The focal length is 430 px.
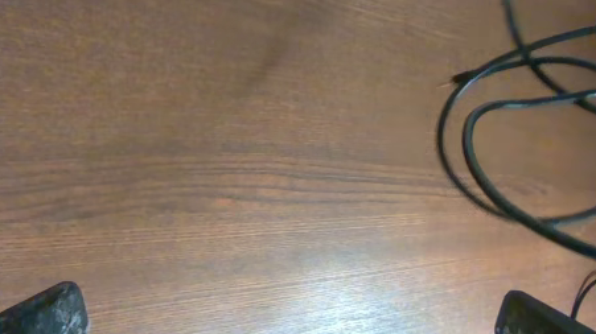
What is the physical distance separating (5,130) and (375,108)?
299 mm

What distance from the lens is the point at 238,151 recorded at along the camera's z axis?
0.338m

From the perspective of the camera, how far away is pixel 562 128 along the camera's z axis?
1.997 feet

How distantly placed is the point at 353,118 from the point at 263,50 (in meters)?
0.107

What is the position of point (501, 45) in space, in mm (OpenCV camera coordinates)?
(254, -152, 528)

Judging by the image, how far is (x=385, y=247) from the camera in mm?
422

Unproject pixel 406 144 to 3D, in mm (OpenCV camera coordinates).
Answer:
(110, -23, 438)

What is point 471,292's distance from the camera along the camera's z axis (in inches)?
19.56

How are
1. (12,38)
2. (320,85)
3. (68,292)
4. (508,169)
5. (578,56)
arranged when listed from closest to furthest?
(68,292), (12,38), (320,85), (508,169), (578,56)

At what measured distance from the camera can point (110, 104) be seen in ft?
0.941

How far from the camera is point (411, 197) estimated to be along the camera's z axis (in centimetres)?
44.3

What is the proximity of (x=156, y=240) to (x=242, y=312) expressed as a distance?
0.091 m

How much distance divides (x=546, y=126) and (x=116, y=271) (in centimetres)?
56.6

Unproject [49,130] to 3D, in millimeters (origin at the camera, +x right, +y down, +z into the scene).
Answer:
(-156, -23, 268)

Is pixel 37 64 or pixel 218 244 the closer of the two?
pixel 37 64

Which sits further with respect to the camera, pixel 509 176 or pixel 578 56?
pixel 578 56

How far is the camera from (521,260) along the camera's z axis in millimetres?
553

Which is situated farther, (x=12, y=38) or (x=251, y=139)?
(x=251, y=139)

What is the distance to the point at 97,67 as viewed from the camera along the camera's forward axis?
28.2 cm

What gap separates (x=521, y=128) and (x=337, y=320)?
1.164 feet

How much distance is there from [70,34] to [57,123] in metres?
0.058

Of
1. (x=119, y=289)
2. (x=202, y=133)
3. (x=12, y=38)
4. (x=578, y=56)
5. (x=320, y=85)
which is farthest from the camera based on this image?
(x=578, y=56)

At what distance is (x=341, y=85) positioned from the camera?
392 mm
